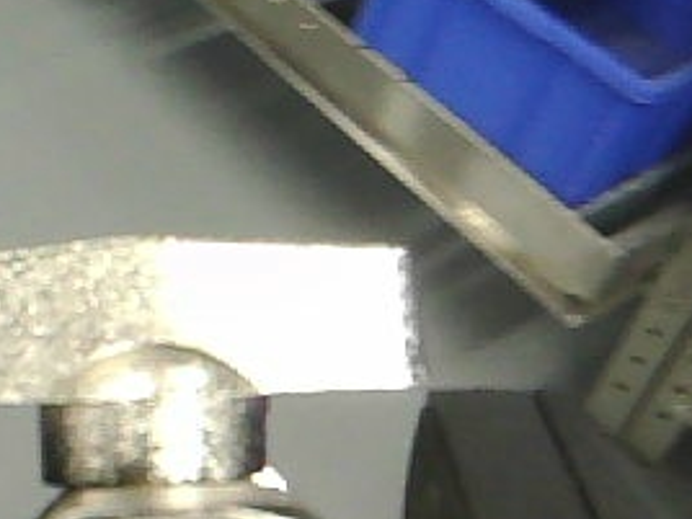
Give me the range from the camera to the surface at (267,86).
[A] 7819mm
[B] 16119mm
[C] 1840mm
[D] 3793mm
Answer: [C] 1840mm
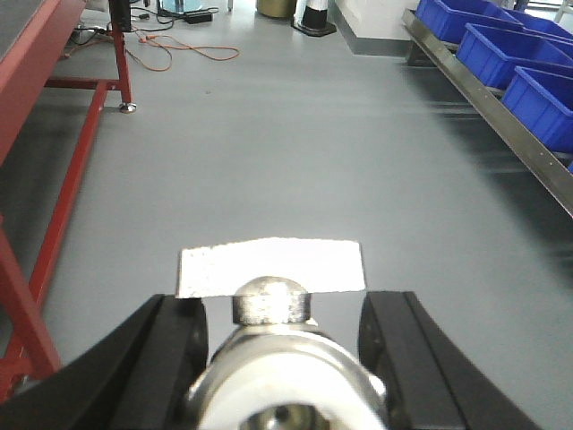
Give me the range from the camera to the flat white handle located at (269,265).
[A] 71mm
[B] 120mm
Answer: [B] 120mm
